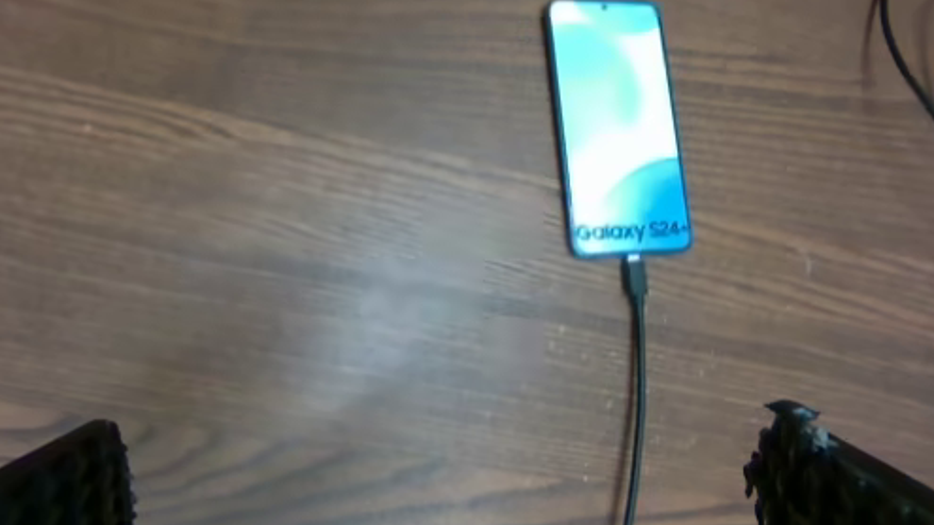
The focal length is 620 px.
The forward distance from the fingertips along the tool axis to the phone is 11.6 inches.
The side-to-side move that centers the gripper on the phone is 4.5 inches right.
